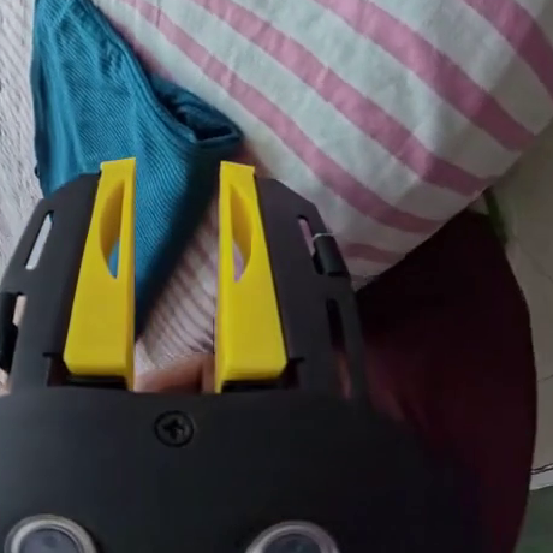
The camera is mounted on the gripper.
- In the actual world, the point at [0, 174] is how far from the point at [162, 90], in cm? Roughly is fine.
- About 126 cm.
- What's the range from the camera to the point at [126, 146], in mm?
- Roughly 289 mm.
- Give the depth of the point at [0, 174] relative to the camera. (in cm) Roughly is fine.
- Looks like 97 cm.
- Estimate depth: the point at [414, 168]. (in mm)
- Estimated at 173 mm.
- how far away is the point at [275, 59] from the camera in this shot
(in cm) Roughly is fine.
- The point at [275, 59] sits about 17 cm away.
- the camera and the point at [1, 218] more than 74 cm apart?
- Yes.
